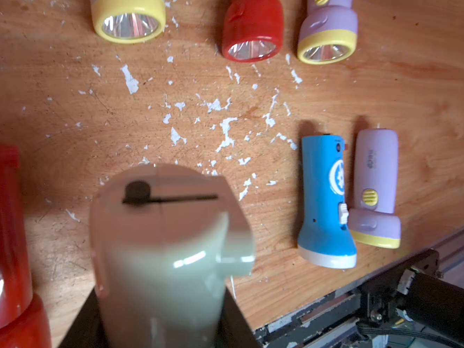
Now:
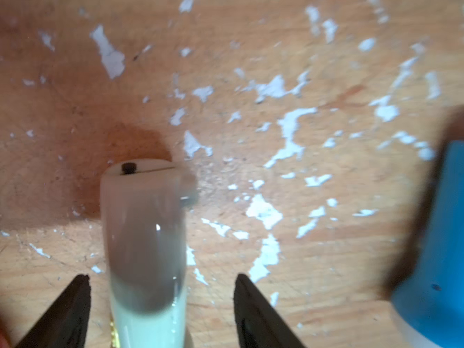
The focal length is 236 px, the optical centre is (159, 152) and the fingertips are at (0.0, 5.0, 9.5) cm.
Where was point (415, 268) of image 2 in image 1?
[304, 217]
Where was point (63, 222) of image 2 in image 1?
[92, 190]
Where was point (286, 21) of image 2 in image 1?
[217, 72]
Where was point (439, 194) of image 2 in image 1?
[303, 168]
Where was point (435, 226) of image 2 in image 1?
[305, 185]
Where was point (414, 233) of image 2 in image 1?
[299, 196]
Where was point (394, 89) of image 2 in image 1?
[271, 110]
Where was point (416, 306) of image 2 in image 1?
[309, 235]
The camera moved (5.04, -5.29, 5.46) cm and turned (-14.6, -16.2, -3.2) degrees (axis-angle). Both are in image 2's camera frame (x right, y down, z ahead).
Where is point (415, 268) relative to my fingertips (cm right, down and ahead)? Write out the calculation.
Same point in image 1: (304, 217)
Lens distortion: small
With the camera's turn undone = (304, 217) rotated by (14.6, 16.2, 3.2) degrees = (404, 175)
Parallax in y = 175 - 268 = -93 px
Pixels from centre = 175 - 152 = 23 px
Depth = (focal length * move down - pixels from centre * move ahead) / parallax = (236 * (-5.29) - 23 * 5.46) / (-93) = (-1248.44 - 125.58) / (-93) = -1374.02 / (-93) = 14.8 cm
Right of the camera: about 16.1 cm
Down from the camera: about 6.9 cm
Offset = (right, down, depth) - fingertips = (16.1, 6.9, 14.8) - (0.0, 5.0, 9.5) = (16.1, 1.9, 5.3) cm
Between the fingers? no
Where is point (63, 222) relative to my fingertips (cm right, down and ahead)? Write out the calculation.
Same point in image 1: (92, 190)
Lens distortion: small
With the camera's turn undone = (92, 190) rotated by (14.6, 16.2, 3.2) degrees = (161, 127)
Parallax in x = 161 - 63 = 98 px
Pixels from centre = 161 - 159 = 2 px
Depth = (focal length * move right - pixels from centre * move ahead) / parallax = (236 * 5.04 - 2 * 5.46) / 98 = (1189.44 - 10.92) / 98 = 1178.52 / 98 = 12.0 cm
Right of the camera: about -4.9 cm
Down from the camera: about 3.3 cm
Offset = (right, down, depth) - fingertips = (-4.9, 3.3, 12.0) - (0.0, 5.0, 9.5) = (-4.9, -1.7, 2.5) cm
Between the fingers? no
